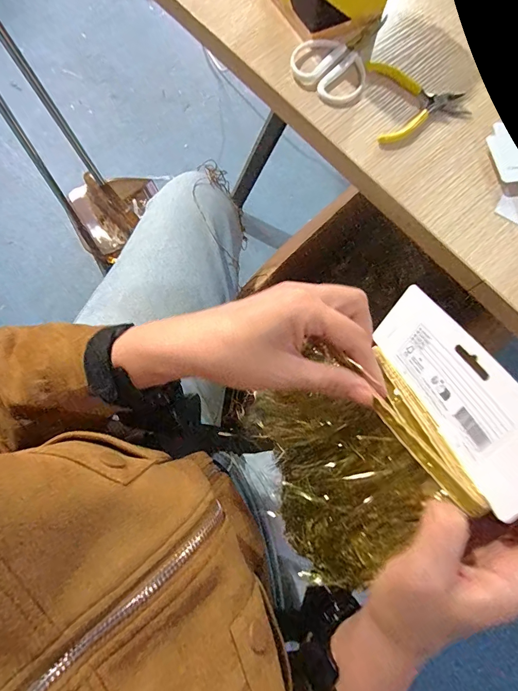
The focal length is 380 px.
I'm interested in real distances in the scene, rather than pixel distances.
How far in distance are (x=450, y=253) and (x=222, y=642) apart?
1.172ft

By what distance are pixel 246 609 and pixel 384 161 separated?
0.40 metres

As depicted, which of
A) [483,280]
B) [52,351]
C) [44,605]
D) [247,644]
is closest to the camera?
[44,605]

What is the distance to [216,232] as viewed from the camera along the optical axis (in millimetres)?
571

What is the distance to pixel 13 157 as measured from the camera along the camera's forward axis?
46.75 inches

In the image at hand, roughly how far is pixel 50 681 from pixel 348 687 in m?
0.18

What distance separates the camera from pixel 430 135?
0.39m

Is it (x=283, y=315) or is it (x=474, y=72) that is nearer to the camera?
(x=283, y=315)

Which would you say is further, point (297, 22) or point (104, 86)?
point (104, 86)

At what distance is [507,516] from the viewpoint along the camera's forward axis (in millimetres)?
197

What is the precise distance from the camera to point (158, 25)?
4.340ft

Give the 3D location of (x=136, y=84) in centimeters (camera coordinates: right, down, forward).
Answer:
(-42.1, -89.5, 130.0)

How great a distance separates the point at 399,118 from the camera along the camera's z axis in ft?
1.29

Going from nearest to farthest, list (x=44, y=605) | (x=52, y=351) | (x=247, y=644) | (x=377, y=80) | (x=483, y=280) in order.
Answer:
(x=44, y=605) < (x=247, y=644) < (x=52, y=351) < (x=483, y=280) < (x=377, y=80)

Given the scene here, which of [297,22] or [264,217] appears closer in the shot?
[297,22]

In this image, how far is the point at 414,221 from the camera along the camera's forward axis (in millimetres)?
370

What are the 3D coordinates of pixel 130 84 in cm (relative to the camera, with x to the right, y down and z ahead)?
(-43.9, -89.3, 129.6)

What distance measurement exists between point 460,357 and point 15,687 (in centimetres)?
28.9

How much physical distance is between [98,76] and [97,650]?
160.6 centimetres

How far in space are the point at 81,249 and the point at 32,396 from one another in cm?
94.1

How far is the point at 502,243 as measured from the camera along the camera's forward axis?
36.3 cm

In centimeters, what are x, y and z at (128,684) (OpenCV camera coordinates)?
(-6.3, 16.4, 18.3)

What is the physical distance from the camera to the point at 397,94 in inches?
15.87
